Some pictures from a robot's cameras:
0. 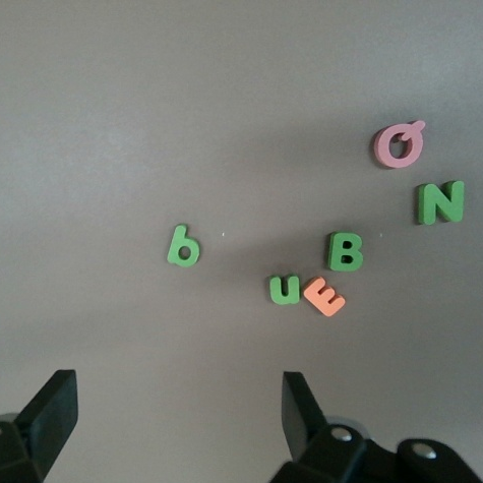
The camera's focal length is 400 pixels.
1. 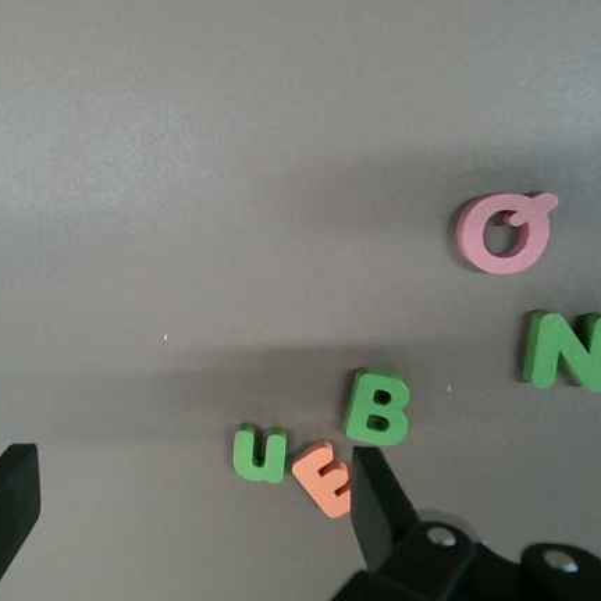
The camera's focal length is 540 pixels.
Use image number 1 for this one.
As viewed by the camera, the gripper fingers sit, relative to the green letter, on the left.
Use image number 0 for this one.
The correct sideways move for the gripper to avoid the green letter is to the left.
